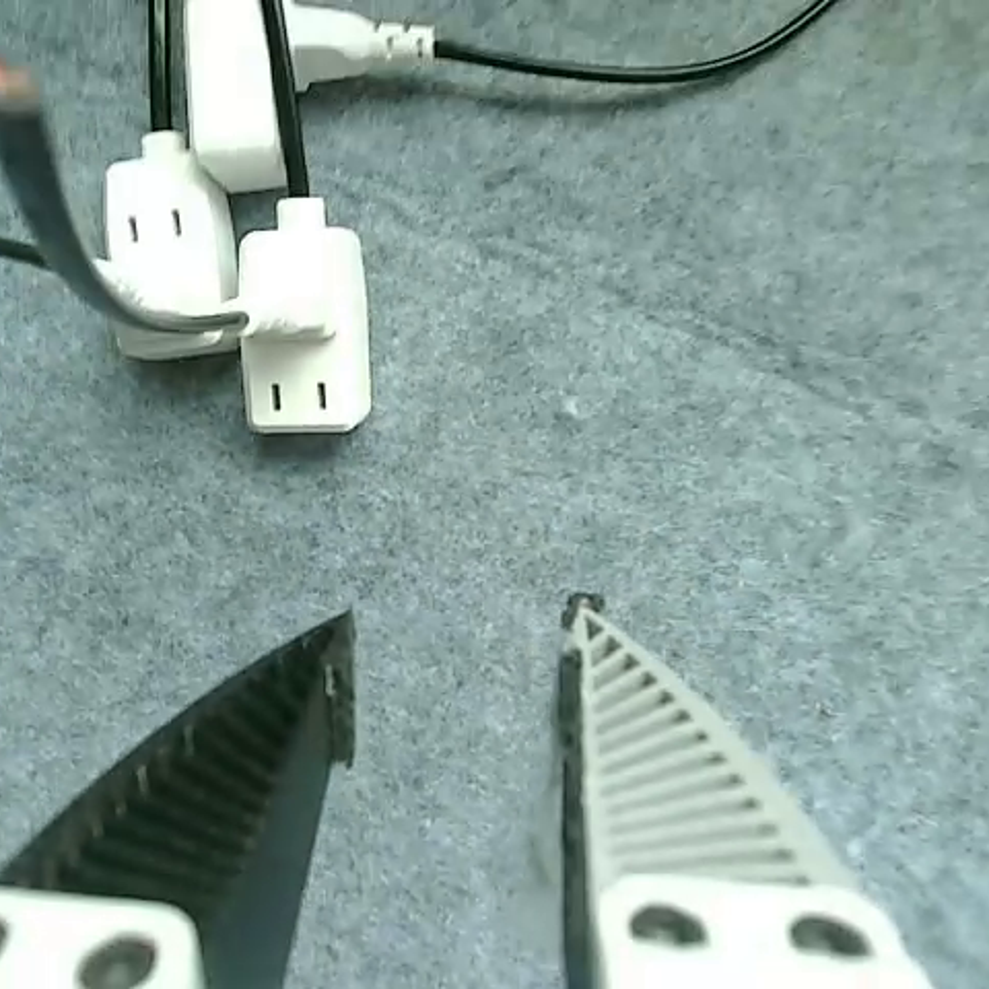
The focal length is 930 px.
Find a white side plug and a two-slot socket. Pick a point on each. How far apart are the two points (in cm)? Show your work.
White side plug: pixel (303, 268), depth ≈ 22.4 cm
Two-slot socket: pixel (275, 390), depth ≈ 23.7 cm
Difference in the image plane ≈ 2.9 cm
Depth difference = 23.7 - 22.4 = 1.3 cm
Straight-line distance = sqrt(difference in the image plane^2 + depth difference^2) = sqrt(2.9^2 + 1.3^2) = 3.2 cm
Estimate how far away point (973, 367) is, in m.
0.218
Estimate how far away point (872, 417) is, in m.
0.224
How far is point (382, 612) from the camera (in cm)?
25.5
